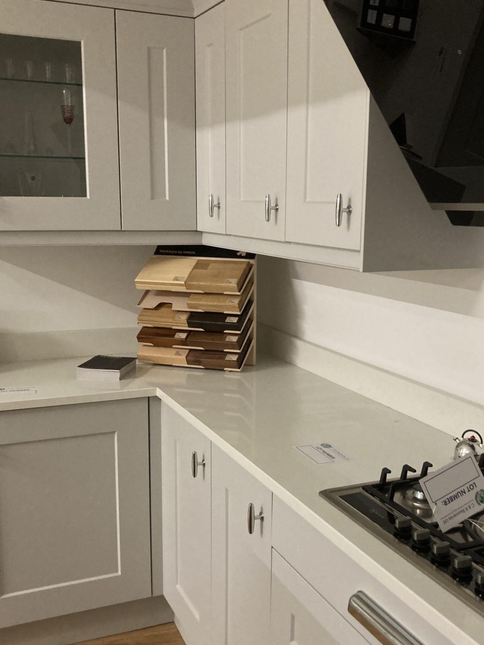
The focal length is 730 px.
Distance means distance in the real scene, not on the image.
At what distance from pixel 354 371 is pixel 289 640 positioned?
0.90 m

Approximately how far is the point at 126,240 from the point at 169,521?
95cm

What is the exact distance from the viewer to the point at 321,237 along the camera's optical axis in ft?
5.79

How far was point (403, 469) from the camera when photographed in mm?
1393

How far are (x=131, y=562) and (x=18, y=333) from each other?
0.96 meters

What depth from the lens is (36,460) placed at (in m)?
2.25

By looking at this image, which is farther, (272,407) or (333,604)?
(272,407)

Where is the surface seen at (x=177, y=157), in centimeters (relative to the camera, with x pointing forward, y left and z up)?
(253, 22, 56)

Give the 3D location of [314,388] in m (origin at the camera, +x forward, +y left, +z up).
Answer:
(2.28, -0.23, -0.21)

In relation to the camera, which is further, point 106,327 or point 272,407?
point 106,327

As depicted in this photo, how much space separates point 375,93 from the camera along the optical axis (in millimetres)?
1498

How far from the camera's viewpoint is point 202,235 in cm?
261

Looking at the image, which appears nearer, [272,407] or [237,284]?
[272,407]

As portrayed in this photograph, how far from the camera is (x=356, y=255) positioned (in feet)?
5.38

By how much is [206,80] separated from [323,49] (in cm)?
78

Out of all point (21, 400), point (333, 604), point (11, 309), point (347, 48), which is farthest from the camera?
point (11, 309)

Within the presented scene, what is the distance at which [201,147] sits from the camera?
8.26 feet

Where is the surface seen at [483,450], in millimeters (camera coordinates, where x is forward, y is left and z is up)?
(1605, -540, -286)

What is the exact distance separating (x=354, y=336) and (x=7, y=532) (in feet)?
4.00

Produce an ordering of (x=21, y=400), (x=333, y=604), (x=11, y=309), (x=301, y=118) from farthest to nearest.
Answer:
1. (x=11, y=309)
2. (x=21, y=400)
3. (x=301, y=118)
4. (x=333, y=604)

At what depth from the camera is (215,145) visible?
2396 mm

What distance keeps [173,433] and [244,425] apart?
421mm

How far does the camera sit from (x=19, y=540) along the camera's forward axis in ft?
7.42
